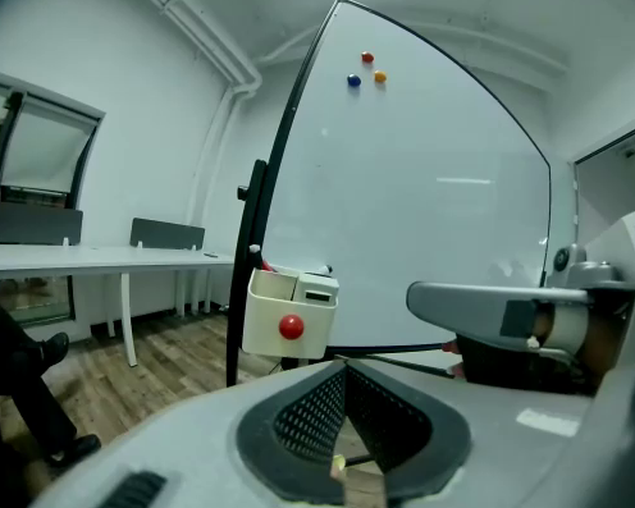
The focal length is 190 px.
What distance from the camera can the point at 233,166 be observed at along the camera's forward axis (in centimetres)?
221.2

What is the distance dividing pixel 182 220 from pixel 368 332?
92.49 inches

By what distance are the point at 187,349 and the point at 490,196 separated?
2.153 meters

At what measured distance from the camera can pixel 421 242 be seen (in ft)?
1.223

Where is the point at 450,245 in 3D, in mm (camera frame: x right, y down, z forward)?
(305, -25, 387)

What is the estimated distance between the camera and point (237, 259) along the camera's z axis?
30.2 cm

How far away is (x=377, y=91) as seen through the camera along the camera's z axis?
0.335 m

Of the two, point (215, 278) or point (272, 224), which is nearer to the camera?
point (272, 224)

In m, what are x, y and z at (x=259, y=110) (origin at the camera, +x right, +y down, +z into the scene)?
(-0.773, -1.839, 2.168)

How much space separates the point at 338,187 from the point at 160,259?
5.040ft

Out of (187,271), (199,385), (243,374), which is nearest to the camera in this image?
(199,385)

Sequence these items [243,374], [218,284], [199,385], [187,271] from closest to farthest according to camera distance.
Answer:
[199,385] → [243,374] → [187,271] → [218,284]

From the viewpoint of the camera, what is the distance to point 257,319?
0.751ft

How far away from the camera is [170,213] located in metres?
1.815

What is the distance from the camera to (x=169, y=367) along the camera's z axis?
1.136m

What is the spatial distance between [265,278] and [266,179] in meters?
0.164

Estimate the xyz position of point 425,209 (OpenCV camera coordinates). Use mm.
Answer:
(227, -99, 369)

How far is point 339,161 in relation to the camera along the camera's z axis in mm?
335

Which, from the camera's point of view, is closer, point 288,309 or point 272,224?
point 288,309

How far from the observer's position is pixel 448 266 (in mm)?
392

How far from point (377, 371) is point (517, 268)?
0.732 metres

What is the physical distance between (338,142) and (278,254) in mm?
230

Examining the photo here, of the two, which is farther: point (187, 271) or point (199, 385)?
point (187, 271)
